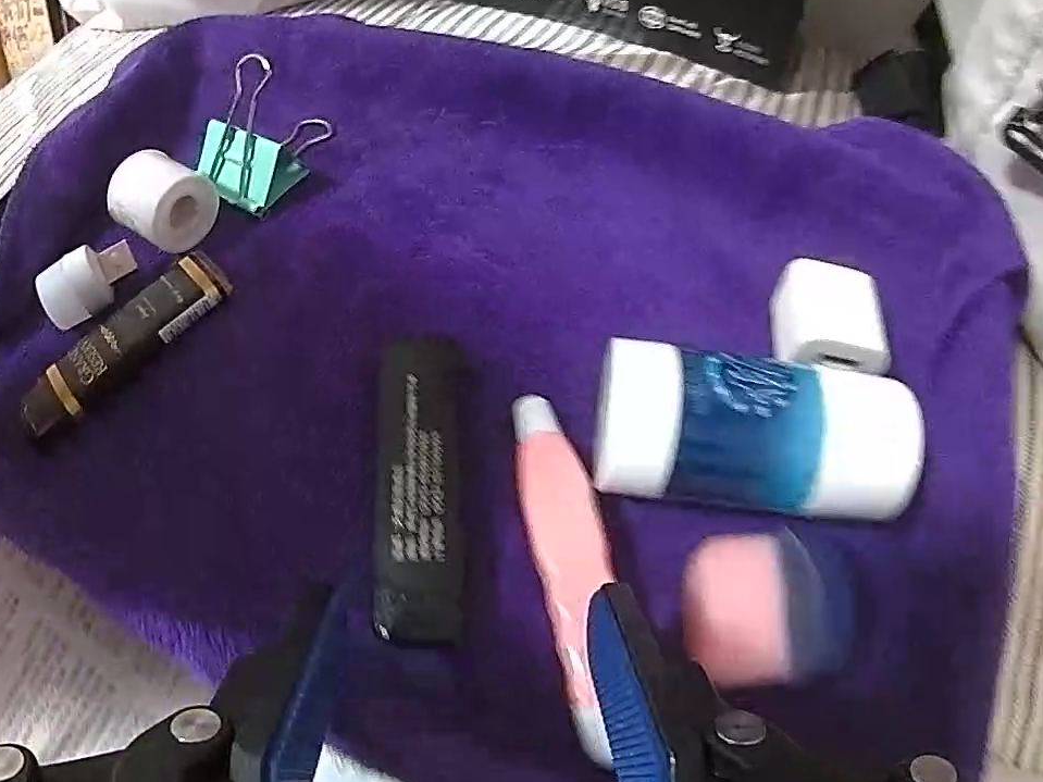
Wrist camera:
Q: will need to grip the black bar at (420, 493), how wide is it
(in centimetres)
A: 2.0cm
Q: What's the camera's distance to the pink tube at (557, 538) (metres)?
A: 0.146m
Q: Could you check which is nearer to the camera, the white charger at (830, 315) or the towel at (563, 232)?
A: The white charger
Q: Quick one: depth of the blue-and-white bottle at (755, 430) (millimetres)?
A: 131mm
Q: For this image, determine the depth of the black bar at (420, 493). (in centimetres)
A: 15.3cm
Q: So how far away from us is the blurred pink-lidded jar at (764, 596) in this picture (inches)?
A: 5.1in
